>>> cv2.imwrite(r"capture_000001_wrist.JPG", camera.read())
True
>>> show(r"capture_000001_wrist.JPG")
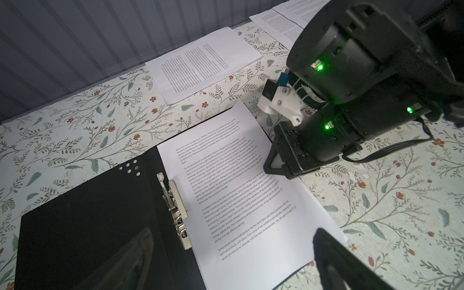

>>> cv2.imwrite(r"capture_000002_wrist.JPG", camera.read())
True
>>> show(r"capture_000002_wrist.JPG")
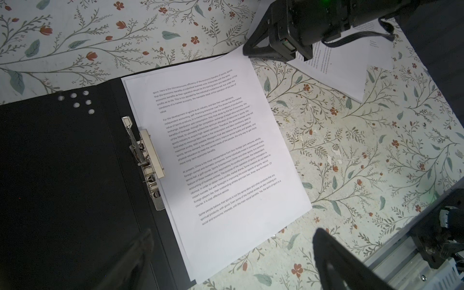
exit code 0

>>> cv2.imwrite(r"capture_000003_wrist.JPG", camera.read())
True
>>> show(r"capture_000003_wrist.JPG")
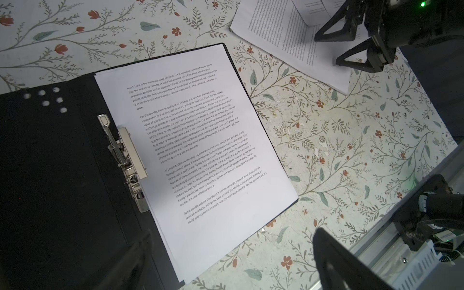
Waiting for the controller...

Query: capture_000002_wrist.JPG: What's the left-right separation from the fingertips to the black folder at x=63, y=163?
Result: Maybe 22.4 cm to the left.
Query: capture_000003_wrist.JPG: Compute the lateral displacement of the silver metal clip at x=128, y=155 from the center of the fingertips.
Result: Something like 13.5 cm to the left.
